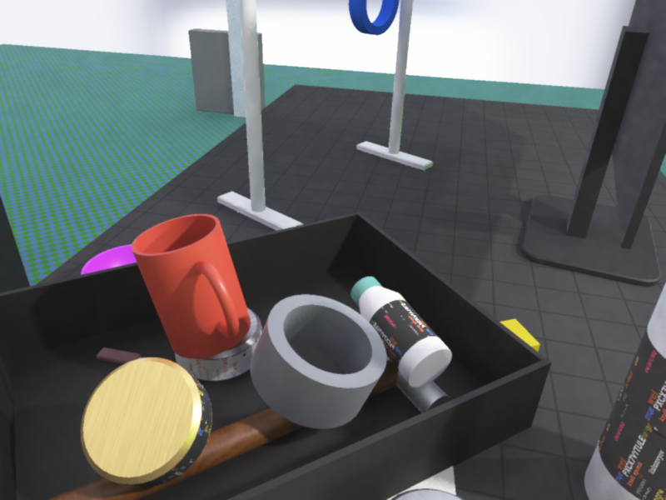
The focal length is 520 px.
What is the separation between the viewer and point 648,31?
0.61 metres

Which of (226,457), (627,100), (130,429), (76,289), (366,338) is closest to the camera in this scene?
(130,429)

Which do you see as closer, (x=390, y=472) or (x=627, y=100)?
(x=390, y=472)

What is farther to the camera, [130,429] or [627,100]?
[627,100]

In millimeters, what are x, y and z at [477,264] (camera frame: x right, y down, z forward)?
(190, 19, 687)

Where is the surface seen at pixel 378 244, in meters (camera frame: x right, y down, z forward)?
(0.053, -0.006, 0.610)

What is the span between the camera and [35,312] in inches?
19.67

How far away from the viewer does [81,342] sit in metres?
0.53

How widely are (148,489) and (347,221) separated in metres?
0.36

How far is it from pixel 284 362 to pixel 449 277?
1.110 ft

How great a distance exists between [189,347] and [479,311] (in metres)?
0.26

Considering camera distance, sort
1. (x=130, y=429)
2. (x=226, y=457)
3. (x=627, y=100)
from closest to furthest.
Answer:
(x=130, y=429) < (x=226, y=457) < (x=627, y=100)

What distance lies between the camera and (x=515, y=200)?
0.86m

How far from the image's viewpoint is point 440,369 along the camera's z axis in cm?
45.5

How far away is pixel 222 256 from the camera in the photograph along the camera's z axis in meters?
0.44

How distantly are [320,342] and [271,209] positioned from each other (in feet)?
1.17

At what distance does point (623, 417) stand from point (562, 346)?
0.657ft

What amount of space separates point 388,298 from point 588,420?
208 mm

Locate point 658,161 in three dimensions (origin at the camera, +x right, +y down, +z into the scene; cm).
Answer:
(26.5, -7.2, 42.4)

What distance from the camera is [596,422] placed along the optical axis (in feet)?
1.52

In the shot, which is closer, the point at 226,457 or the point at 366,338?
the point at 226,457

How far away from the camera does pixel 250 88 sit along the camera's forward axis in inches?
26.94

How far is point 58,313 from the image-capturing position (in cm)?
51.2
